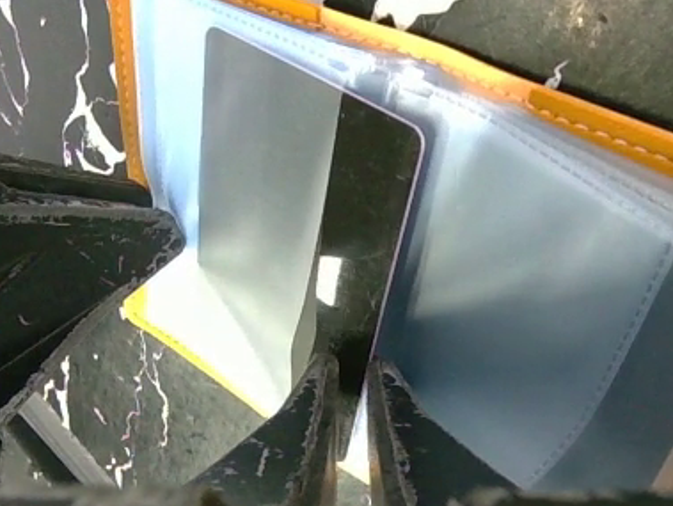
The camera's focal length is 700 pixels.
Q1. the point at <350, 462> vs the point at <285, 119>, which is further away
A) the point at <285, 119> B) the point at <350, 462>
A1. B)

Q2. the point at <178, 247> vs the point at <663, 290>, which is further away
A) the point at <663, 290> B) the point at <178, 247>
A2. B)

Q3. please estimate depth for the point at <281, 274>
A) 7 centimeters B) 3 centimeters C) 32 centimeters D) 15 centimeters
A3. D)

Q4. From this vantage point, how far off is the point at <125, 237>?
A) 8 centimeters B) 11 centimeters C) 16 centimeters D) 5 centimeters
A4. C)

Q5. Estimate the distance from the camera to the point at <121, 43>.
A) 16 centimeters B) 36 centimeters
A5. A)

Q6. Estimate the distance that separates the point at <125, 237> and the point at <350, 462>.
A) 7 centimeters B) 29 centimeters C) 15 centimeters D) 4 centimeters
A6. A)

